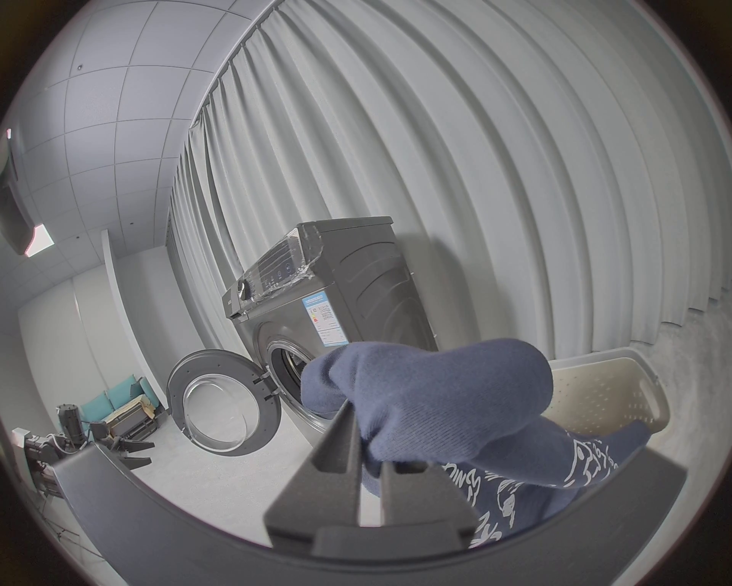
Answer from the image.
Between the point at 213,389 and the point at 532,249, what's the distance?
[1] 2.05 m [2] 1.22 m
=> [2] 1.22 m
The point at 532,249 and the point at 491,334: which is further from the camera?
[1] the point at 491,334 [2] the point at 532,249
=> [1] the point at 491,334
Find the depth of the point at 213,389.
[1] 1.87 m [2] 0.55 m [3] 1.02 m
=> [2] 0.55 m
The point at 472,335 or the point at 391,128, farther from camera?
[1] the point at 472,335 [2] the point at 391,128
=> [1] the point at 472,335
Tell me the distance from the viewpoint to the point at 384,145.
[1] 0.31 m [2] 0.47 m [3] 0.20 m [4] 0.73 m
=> [4] 0.73 m
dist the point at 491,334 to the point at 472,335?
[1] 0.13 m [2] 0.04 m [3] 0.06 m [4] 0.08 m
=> [4] 0.08 m
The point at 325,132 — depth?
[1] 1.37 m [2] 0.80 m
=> [2] 0.80 m
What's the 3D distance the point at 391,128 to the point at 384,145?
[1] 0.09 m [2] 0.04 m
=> [1] 0.09 m
